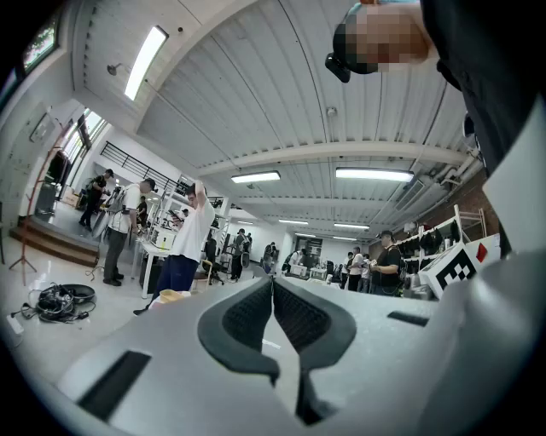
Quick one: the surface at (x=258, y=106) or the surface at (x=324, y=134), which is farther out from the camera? the surface at (x=324, y=134)
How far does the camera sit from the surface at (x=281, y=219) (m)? 5.04 metres
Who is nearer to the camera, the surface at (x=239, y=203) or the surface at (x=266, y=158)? the surface at (x=266, y=158)
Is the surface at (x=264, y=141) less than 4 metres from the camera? yes
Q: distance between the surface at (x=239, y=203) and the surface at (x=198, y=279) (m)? 3.34 metres
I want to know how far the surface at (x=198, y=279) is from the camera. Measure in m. 1.88 metres
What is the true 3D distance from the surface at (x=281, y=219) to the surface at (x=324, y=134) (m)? 3.69 metres
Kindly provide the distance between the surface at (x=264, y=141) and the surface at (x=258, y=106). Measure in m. 0.66 metres
